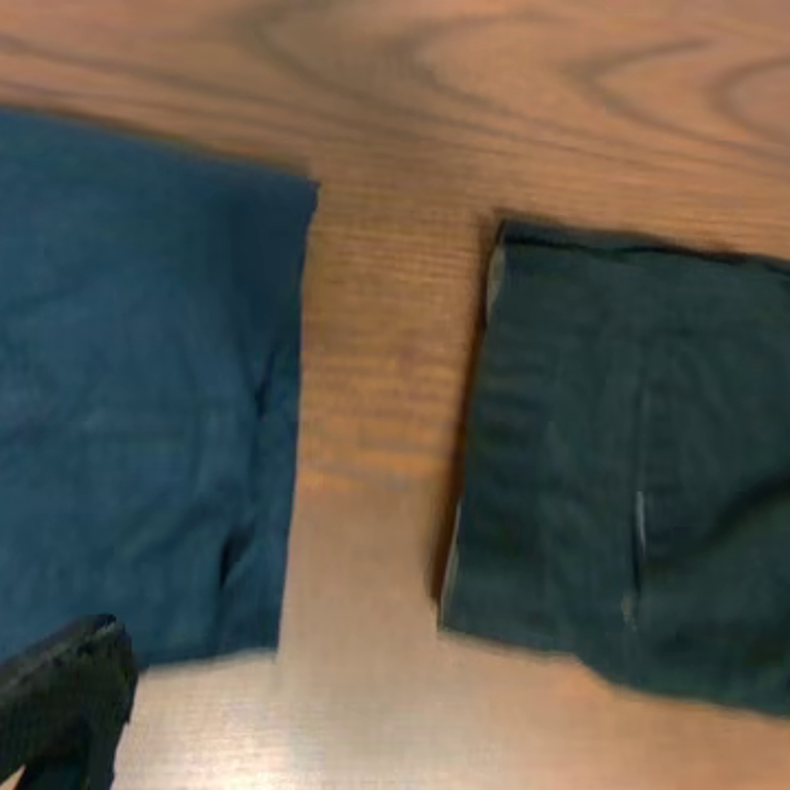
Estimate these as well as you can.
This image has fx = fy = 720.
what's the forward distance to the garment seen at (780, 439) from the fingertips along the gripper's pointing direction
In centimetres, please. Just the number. 28.3
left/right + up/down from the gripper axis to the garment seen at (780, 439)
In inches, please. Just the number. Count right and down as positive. [7.0, 5.1]
